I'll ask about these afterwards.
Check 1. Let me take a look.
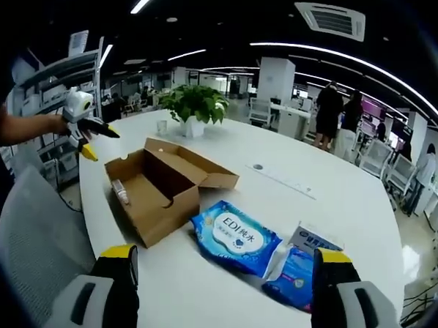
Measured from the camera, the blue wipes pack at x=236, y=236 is 0.28 metres away.
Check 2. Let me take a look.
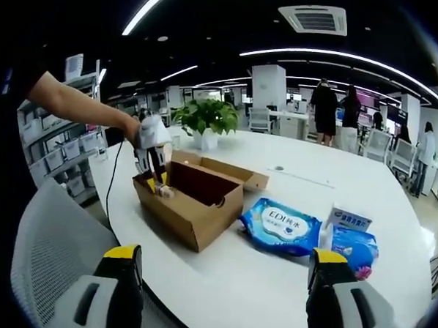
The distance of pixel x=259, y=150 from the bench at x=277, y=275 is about 0.70 metres.
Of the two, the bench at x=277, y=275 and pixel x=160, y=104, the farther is pixel x=160, y=104.
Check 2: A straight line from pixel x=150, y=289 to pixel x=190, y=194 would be 0.31 metres long.
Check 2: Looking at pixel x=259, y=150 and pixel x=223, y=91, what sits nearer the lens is pixel x=259, y=150.
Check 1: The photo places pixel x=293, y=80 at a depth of 4.80 metres.
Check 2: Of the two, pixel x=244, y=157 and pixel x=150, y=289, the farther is pixel x=244, y=157.
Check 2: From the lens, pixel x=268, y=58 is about 4.30 metres away.
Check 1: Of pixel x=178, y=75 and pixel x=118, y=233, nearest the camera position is pixel x=118, y=233.
